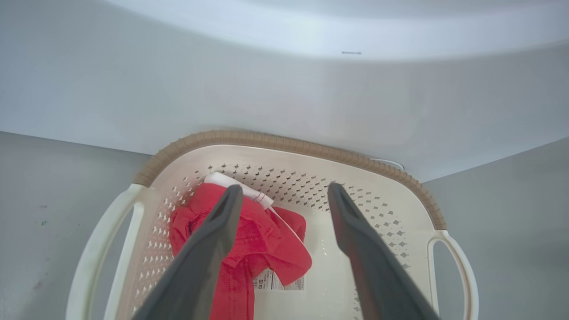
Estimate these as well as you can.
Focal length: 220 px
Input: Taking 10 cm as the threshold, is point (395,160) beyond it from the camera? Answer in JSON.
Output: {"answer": true}
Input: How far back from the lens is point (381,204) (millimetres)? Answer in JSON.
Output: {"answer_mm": 245}
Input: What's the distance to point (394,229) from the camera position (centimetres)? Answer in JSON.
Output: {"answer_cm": 24.1}
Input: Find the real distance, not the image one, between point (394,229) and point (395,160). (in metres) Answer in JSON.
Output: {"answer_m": 0.110}
